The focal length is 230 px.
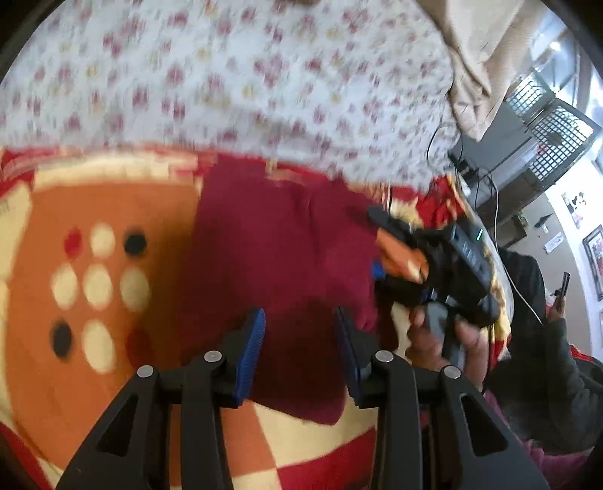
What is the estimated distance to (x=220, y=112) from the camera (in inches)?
10.91

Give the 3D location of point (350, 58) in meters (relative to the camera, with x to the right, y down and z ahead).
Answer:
(0.094, -0.375, 0.324)

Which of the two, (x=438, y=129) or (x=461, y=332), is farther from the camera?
(x=438, y=129)

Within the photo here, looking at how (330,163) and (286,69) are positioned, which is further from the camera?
(330,163)

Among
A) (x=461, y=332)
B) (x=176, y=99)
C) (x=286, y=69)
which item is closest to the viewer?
(x=461, y=332)

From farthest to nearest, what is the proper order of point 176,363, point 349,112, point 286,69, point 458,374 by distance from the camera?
1. point 349,112
2. point 286,69
3. point 176,363
4. point 458,374

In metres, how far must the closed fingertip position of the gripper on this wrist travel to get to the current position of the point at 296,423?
0.117

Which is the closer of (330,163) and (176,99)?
(176,99)

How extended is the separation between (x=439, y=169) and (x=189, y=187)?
0.723 metres

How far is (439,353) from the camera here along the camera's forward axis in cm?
17.1

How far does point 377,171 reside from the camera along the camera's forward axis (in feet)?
1.684

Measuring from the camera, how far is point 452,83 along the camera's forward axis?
44.4cm

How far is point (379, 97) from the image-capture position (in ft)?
1.378

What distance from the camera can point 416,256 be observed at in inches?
17.41

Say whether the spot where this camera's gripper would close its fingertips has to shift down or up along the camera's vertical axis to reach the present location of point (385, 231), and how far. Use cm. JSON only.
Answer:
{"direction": "up", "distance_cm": 5.2}

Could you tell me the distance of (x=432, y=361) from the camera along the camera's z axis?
0.561ft

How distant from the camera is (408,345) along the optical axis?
27.9 centimetres

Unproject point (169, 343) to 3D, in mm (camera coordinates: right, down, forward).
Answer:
(-102, 70, 149)

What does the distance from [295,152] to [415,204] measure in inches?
11.82

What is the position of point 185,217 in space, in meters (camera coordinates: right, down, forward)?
(-0.126, -0.038, 0.229)

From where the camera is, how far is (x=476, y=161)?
683mm

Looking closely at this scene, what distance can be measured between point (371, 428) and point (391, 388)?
0.674 ft

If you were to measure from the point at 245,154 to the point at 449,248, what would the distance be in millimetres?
322

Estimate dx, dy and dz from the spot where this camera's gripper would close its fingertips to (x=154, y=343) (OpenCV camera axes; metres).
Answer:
(-0.113, 0.035, 0.012)

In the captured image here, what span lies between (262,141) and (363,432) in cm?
42.4

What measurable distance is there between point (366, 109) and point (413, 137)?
18.8 cm

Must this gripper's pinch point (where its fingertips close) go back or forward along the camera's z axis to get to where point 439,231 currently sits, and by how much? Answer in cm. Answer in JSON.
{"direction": "forward", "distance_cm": 2.6}
